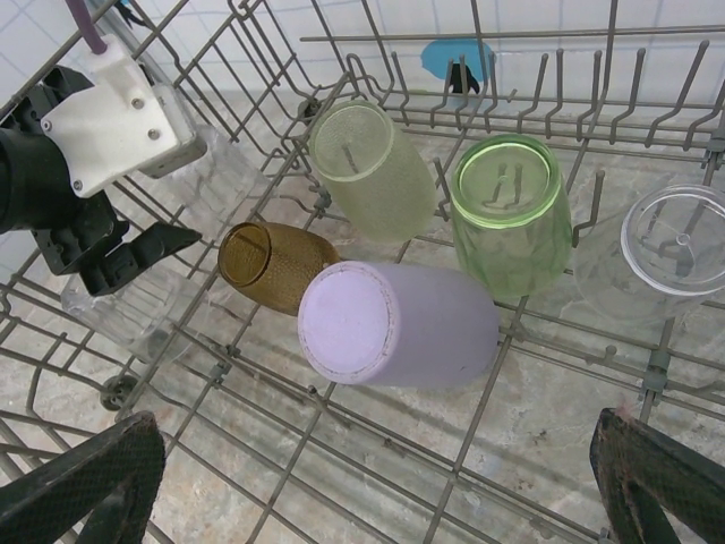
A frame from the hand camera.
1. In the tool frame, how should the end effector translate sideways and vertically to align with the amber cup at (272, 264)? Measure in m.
Left: 0.072 m; down: 0.060 m
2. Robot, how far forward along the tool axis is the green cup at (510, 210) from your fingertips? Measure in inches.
7.0 in
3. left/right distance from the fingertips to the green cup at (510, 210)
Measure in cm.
Right: 7.9 cm
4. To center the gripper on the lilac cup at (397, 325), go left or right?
Right
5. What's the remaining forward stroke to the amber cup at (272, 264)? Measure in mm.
214 mm
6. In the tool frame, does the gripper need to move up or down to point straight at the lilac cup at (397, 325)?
Down
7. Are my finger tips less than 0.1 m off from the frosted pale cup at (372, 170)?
Nope
